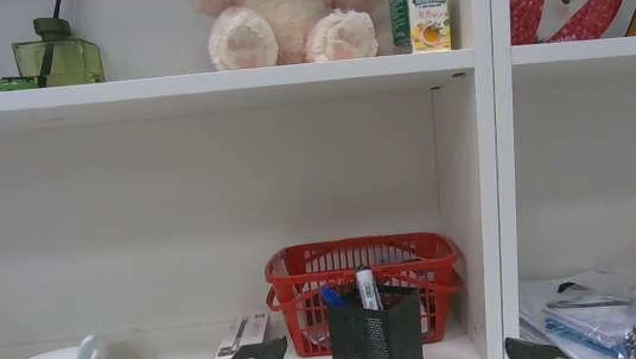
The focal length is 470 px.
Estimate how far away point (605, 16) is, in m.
0.610
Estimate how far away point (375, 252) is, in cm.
73.1
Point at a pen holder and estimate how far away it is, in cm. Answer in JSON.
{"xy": [375, 344], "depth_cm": 44.7}
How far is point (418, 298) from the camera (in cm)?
48.9
